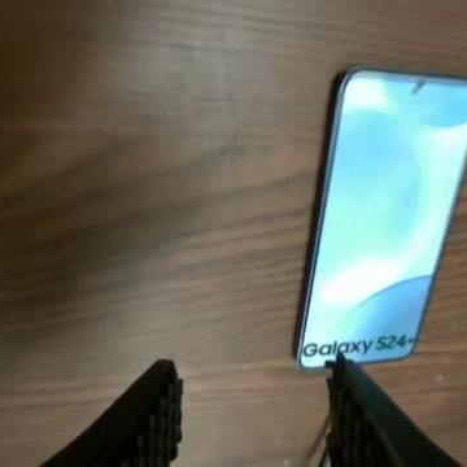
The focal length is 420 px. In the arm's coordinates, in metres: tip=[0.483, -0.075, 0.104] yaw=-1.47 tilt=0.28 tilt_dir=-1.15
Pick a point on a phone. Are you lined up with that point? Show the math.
Phone: pixel (385, 221)
Going straight down, the gripper lands at: (179, 225)
Error right in the image ≈ 0.102 m
Error up in the image ≈ -0.004 m
Image right, in the arm's axes = (cos(yaw), sin(yaw)) = (cos(-1.47), sin(-1.47)) = (0.101, -0.995)
Image up, in the arm's axes = (-sin(yaw), cos(yaw)) = (0.995, 0.101)
Move = error right × image right + error up × image up = 0.102 × (0.101, -0.995) + (-0.004) × (0.995, 0.101) = (0.006, -0.102) m
Target = tip + move = (0.483, -0.075) + (0.006, -0.102) = (0.489, -0.177) m
Length of the move = √(0.006² + (-0.102)²) = 0.102 m
Lined up (within 0.02 m)? 0.102 ≥ 0.02, so no
